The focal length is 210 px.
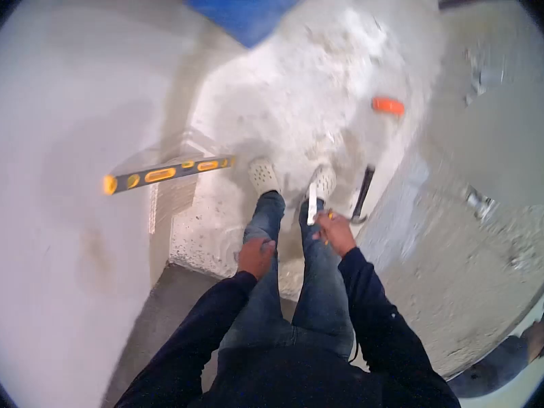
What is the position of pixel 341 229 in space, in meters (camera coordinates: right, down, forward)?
(0.159, 0.058, 0.462)

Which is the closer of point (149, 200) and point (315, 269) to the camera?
point (315, 269)

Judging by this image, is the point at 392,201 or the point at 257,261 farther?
the point at 392,201

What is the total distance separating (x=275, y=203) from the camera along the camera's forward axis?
876 mm

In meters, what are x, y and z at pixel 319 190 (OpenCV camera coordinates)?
(0.219, -0.064, 0.958)

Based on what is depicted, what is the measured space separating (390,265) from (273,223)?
0.52m

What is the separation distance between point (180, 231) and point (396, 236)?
114.8cm

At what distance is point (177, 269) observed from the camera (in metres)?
1.31

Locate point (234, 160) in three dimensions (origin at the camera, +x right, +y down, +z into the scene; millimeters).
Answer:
(-175, -205, 968)

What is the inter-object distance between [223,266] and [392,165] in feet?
3.74

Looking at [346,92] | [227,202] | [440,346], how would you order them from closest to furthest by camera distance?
1. [440,346]
2. [346,92]
3. [227,202]

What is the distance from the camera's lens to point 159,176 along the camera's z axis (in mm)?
574

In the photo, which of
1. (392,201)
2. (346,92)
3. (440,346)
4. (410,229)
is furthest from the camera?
(392,201)

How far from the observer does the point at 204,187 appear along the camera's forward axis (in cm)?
103.8

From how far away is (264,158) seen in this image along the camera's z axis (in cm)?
91.7

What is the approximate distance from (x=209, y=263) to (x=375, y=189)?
107.6cm

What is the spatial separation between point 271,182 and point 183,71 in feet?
1.99

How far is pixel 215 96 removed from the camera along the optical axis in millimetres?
816

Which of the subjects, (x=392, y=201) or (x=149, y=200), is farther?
(x=392, y=201)

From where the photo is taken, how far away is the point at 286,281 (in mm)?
1322

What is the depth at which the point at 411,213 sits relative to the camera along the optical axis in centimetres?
73.1

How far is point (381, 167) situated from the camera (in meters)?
0.91

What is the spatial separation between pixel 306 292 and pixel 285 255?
68.2 cm
